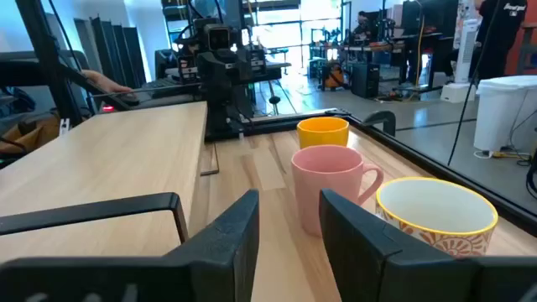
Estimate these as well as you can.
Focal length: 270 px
Straight-line distance from the fingertips of the gripper to the yellow-dotted mug located at (315, 134): at most 17 centimetres? Write 1 for yes and 0 for no.
0
In terms of horizontal position, does the gripper sit left of the pink mug located at (331, 164)? Write 1 for yes and 0 for no.
1
Does forward motion of 20 centimetres put the gripper's fingertips on the far side of the point level with the pink mug located at (331, 164)? Write 1 for yes and 0 for no.
0
